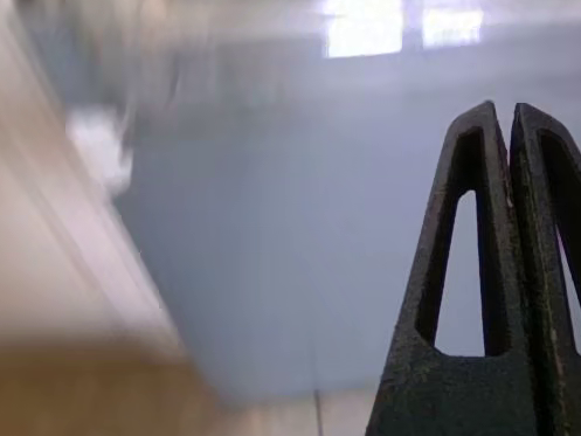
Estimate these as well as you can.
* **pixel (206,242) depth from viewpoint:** 29in
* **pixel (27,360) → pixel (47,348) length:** 2in
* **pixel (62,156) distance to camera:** 30in
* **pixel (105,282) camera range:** 38in
